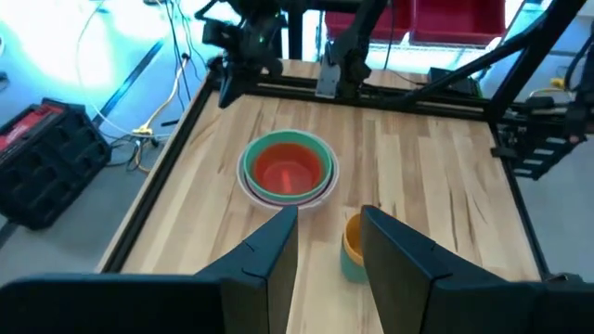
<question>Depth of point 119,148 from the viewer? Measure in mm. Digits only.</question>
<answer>1700</answer>
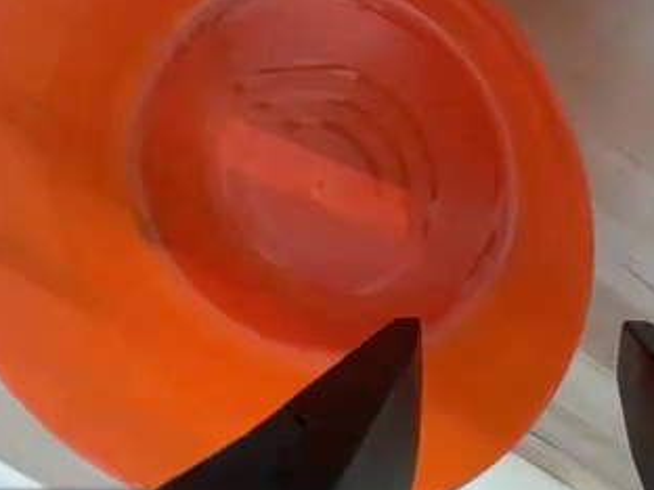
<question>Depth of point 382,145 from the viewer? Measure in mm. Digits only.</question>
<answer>148</answer>
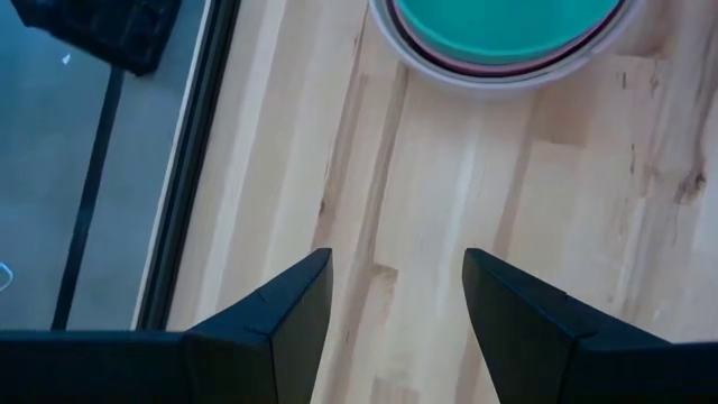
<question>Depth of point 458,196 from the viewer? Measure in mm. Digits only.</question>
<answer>324</answer>
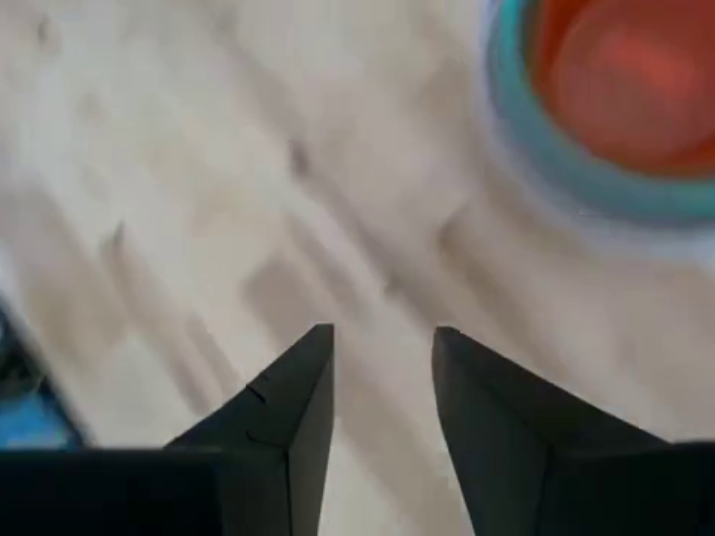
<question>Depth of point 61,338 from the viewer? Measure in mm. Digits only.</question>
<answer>399</answer>
